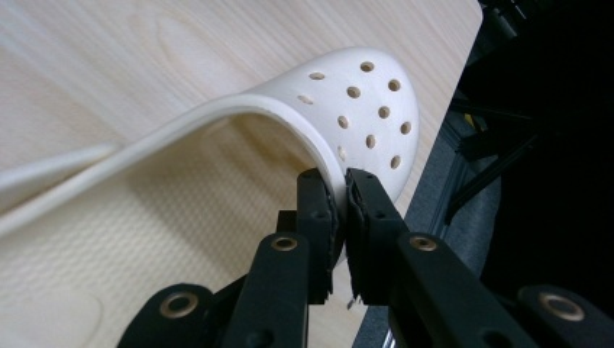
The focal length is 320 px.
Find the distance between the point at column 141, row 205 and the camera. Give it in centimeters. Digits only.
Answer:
15.5
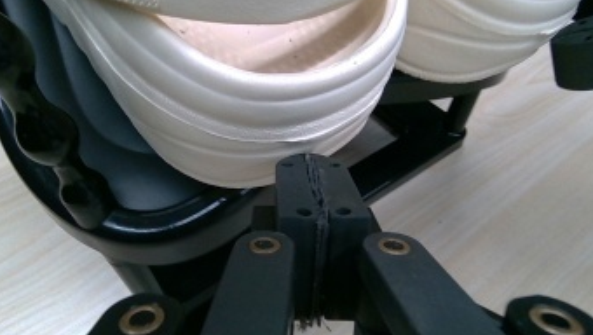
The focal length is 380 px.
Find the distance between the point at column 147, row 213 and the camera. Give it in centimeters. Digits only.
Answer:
13.7
